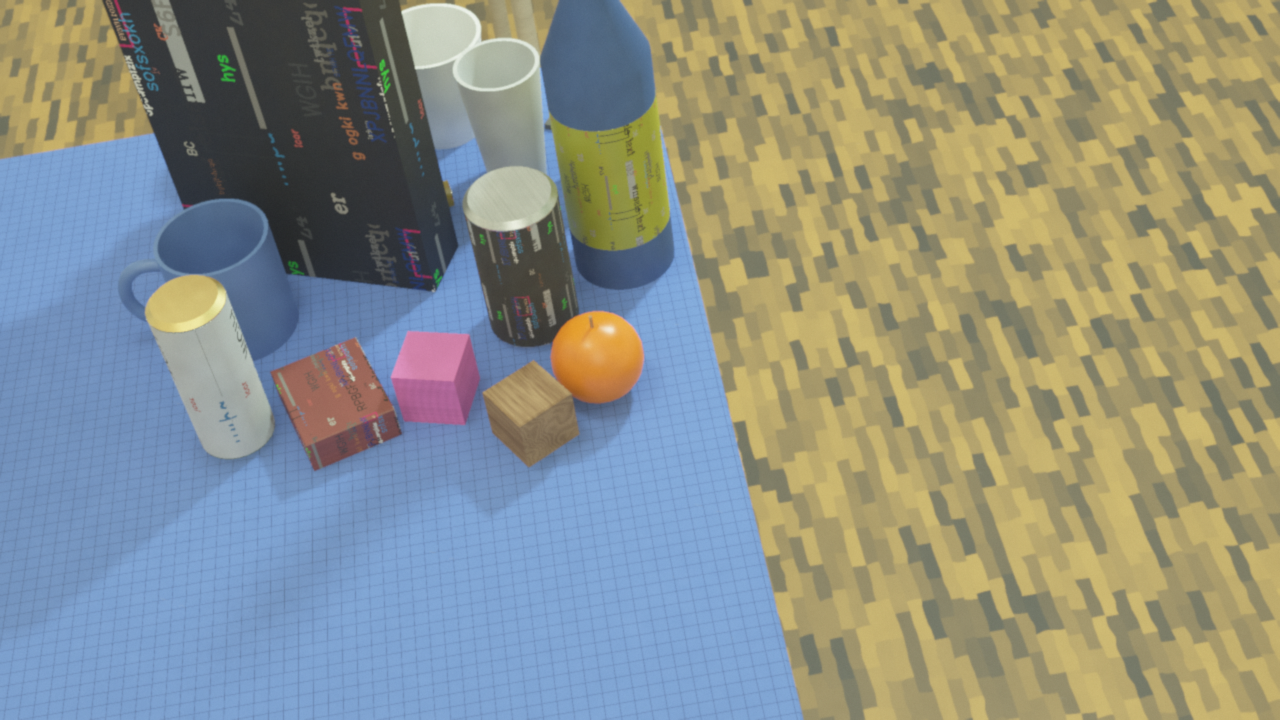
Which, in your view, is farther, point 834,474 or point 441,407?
point 834,474

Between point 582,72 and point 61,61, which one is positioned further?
point 61,61

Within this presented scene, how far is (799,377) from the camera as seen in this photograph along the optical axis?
2326 mm

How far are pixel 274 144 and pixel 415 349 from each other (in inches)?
7.21

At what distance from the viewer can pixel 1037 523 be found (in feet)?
6.94

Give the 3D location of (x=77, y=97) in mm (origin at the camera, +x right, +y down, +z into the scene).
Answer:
(-973, -454, 2955)

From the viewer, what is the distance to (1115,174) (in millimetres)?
2544

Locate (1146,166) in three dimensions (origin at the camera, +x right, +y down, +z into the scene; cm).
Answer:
(75.6, -28.9, 254.9)

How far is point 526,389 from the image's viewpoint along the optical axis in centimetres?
114.8

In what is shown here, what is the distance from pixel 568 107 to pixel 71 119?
2.00 m

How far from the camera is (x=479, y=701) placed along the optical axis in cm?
103.3

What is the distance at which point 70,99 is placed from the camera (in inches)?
116.28

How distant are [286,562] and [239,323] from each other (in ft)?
0.65

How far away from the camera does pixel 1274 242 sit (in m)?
2.41

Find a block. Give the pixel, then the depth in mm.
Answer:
(531,413), 1132 mm

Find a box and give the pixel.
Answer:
(336,403)

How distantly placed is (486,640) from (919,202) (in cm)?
162.1

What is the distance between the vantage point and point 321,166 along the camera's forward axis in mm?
1221
